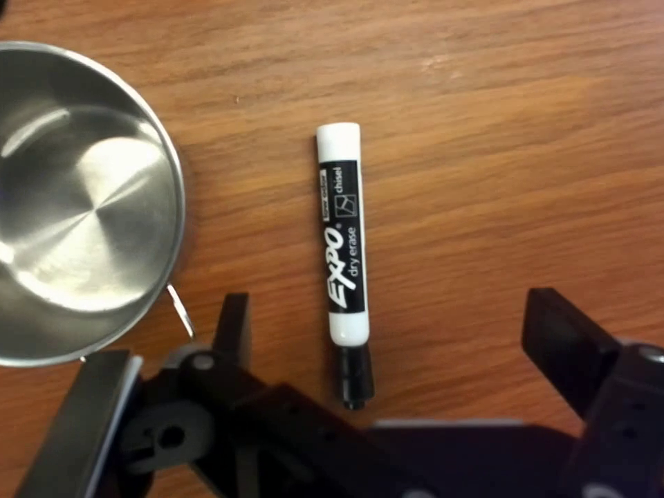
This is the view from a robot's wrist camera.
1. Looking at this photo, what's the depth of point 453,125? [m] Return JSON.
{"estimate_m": 0.246}
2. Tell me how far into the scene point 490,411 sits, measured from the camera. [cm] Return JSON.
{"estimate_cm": 25.4}
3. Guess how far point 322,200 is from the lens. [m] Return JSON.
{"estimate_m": 0.230}
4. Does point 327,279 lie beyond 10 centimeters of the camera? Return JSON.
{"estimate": true}
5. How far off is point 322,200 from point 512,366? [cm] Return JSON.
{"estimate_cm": 12.5}
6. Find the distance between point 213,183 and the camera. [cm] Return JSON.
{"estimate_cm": 23.1}
